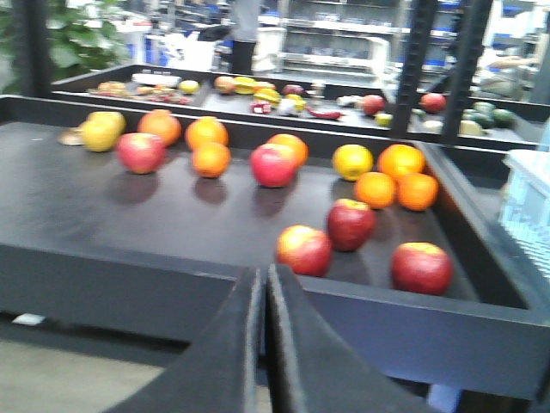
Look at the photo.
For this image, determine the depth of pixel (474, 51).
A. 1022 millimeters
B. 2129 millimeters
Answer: A.
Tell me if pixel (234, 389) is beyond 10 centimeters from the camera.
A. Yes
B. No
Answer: B.
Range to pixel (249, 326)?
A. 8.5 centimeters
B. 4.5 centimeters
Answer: A.
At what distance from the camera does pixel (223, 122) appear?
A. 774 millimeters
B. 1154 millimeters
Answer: B.
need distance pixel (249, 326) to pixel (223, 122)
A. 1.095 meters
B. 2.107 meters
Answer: A.
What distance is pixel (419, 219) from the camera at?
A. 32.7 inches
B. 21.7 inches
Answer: A.
